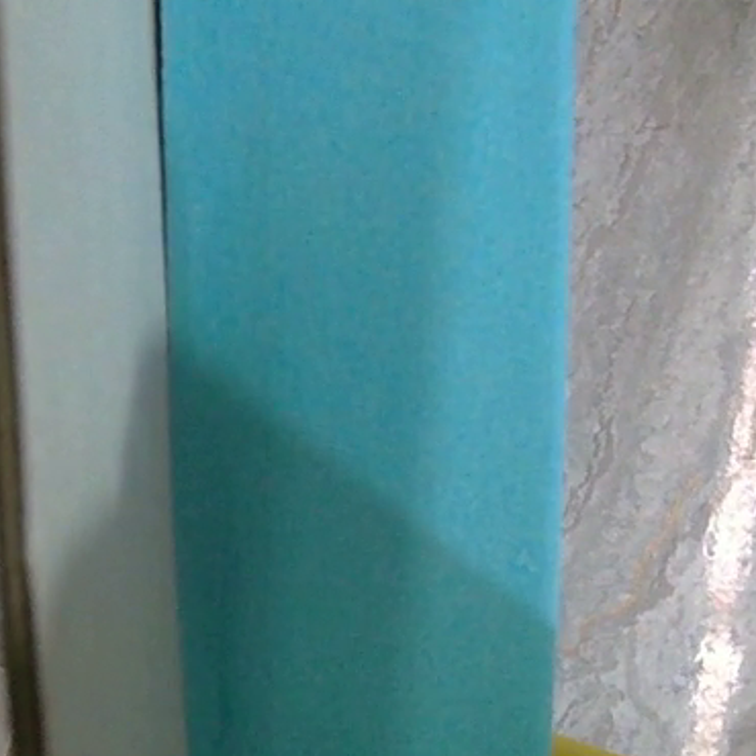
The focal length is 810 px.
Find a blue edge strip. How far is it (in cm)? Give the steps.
Location: (368, 127)
Opposite edges: (174, 459), (560, 459)
Size in the image = 560 - 174 = 386 px
True size: about 2.7 cm
Depth = focal length * true size / size in the image = 810 * 2.7 / 386 = 5.7 cm
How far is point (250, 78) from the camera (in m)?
0.054
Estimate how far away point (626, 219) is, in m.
0.174
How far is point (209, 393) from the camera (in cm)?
5.5
